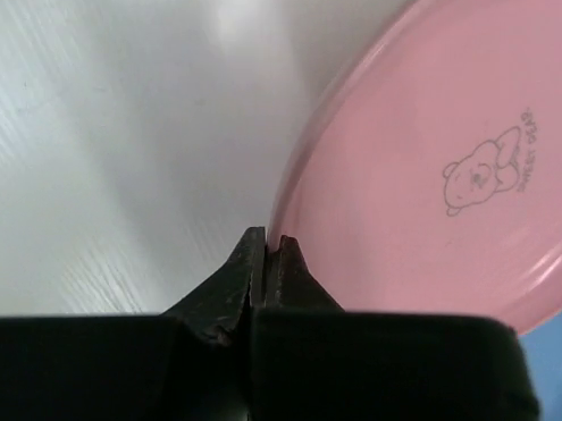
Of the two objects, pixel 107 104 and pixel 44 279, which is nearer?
pixel 107 104

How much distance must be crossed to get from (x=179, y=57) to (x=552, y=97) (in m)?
0.171

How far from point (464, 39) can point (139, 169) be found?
7.01 inches

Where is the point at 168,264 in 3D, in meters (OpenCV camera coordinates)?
(-0.068, 0.033, 0.272)

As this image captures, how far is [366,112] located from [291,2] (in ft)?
0.414

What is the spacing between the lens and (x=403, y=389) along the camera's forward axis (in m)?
0.031

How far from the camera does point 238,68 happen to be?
23.7cm

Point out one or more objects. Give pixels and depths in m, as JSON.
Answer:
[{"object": "pink plate", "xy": [472, 144], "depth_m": 0.162}]

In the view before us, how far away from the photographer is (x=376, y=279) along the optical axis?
0.588 feet

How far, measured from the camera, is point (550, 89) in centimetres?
15.8

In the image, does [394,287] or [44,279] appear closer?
[394,287]

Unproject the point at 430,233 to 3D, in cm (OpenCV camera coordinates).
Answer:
(6.1, 0.9, 18.1)

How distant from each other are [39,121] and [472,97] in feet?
0.665

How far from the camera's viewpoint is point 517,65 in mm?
147

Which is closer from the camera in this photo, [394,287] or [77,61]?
[394,287]

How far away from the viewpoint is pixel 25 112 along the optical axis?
0.222 meters

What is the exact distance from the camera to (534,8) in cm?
13.4

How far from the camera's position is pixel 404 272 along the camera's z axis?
185 mm
